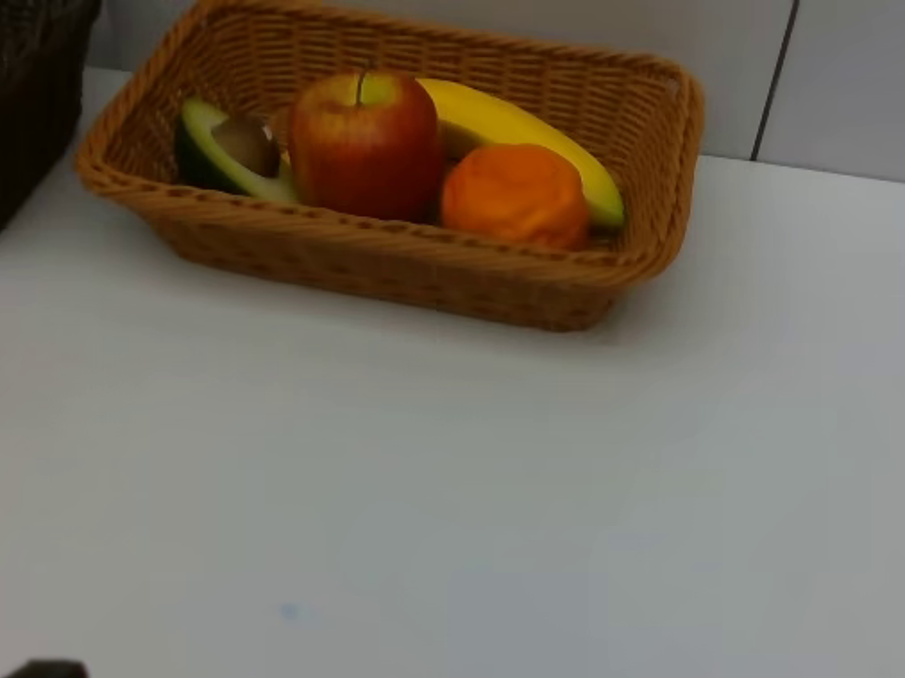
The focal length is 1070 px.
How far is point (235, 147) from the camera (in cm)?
54.9
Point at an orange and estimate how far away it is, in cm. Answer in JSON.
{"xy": [507, 192], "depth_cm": 52.6}
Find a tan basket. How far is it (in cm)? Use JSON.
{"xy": [240, 54], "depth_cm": 62.9}
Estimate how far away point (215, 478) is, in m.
0.482
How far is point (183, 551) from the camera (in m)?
0.455
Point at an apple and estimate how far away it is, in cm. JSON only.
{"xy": [363, 142], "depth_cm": 52.5}
